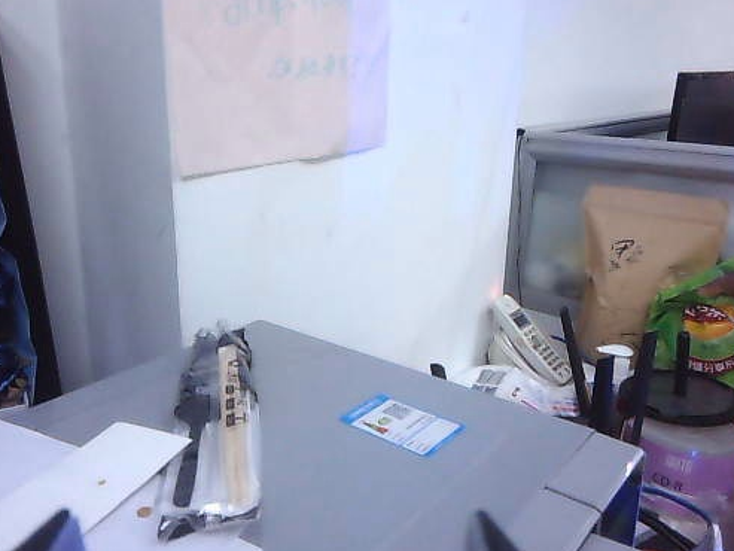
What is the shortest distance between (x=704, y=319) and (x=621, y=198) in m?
0.231

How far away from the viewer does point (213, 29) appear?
1.913 feet

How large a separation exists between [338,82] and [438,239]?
0.954ft

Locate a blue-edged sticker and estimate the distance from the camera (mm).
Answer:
(401,425), 418 mm

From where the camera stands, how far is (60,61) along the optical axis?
0.668 m

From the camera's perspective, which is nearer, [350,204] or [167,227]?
[167,227]

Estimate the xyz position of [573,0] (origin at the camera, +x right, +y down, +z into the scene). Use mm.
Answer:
(413, -550, 1358)

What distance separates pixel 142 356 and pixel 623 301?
26.65 inches

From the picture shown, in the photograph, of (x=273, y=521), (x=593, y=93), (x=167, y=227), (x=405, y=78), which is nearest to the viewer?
(x=273, y=521)

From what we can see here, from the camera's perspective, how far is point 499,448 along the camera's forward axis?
0.398 meters

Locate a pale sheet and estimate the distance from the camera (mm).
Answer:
(270,57), 636 mm

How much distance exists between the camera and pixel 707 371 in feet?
2.924

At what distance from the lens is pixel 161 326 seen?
25.55 inches

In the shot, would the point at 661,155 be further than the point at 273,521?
Yes

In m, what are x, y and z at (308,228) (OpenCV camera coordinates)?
(-0.063, -0.051, 0.726)

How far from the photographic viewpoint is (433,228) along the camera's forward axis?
2.976 feet

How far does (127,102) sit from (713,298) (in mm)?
748

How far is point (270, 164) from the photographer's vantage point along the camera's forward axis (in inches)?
26.20

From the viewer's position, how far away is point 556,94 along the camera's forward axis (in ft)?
4.536
